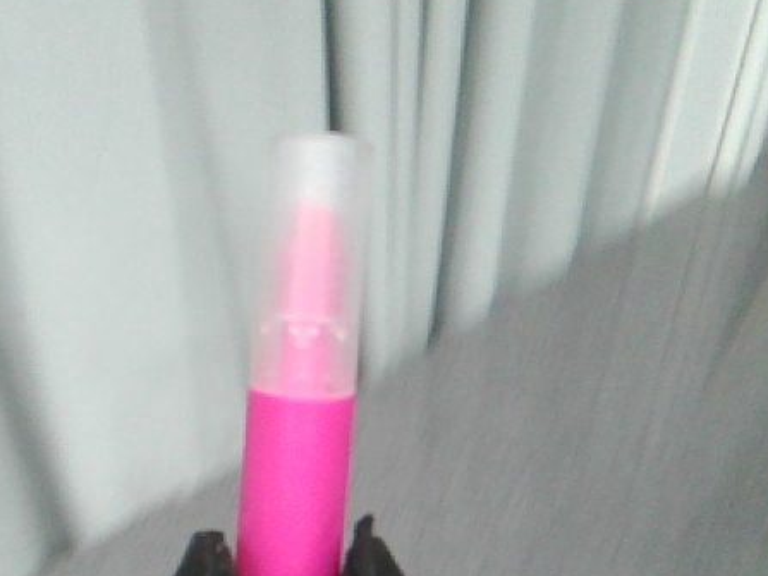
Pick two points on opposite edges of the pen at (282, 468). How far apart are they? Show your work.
Real size: about 1.3 cm
Edges: (242, 465), (347, 473)
Size in pixels = sqrt((347 - 242)^2 + (473 - 465)^2) = 105 px
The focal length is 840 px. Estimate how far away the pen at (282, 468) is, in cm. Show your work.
Depth = focal length * real size / size in pixels = 840 * 1.3 / 105 = 10.4 cm
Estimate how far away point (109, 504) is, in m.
0.496
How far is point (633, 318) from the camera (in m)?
0.674
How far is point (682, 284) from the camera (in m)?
0.715
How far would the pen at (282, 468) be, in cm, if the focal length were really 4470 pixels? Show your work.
Depth = focal length * real size / size in pixels = 4470 * 1.3 / 105 = 55.3 cm
